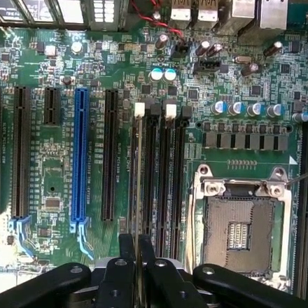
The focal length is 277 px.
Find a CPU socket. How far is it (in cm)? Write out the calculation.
Pixel: (238, 232)
Edge pixels: (186, 224), (290, 227)
Size in pixels = √((290 − 186)² + (227 − 224)²) = 104 px
Actual size ≈ 7.8 cm
Distance = focal length × actual size / size in pixels = 277 × 7.8 / 104 = 20.8 cm
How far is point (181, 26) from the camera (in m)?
0.188
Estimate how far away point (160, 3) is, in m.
0.181
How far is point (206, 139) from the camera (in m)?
0.192
